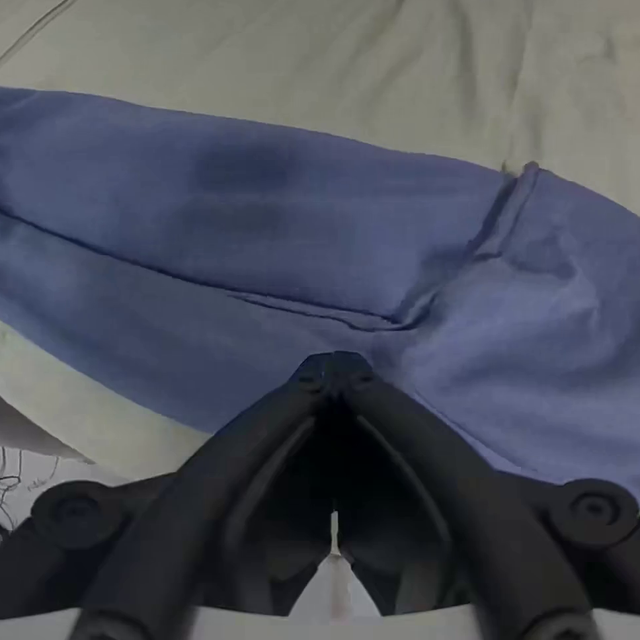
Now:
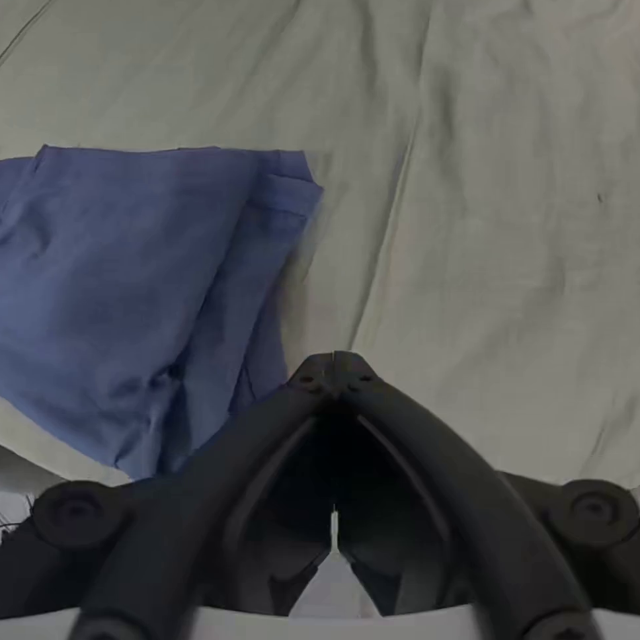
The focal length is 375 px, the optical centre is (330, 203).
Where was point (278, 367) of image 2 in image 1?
hidden
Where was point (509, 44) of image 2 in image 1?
[593, 87]
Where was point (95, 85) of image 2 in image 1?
[179, 42]
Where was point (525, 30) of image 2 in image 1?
[607, 76]
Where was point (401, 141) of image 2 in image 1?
[493, 161]
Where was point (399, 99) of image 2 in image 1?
[492, 119]
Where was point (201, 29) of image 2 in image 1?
[298, 9]
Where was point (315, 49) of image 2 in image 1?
[414, 53]
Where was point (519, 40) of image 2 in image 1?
[602, 84]
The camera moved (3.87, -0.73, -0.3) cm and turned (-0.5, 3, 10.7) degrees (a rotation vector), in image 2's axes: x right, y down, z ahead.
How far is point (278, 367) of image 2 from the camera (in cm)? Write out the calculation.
Match in image 1: hidden, so can't triangulate
Depth by eye ≈ 15.7 cm
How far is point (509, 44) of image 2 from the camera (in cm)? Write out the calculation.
Match in image 1: (593, 87)
Lens distortion: too large to triangulate
Depth by eye ≈ 27.3 cm
